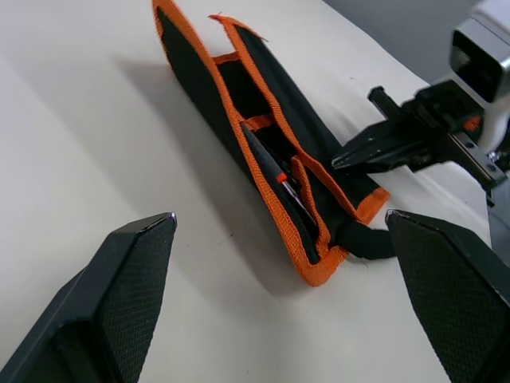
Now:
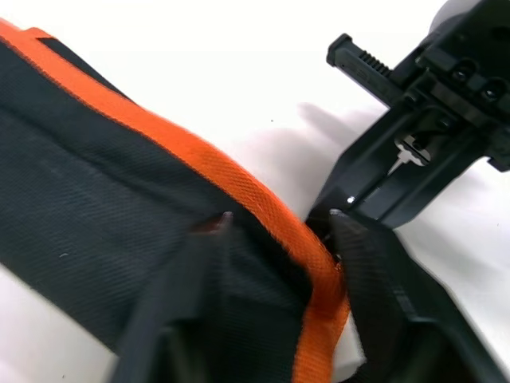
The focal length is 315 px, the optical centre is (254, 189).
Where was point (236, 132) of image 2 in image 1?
hidden
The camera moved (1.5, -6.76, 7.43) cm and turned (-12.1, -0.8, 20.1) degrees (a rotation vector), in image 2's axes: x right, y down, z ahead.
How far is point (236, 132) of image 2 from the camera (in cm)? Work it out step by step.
Match in image 1: hidden, so can't triangulate
Depth ≈ 15.1 cm
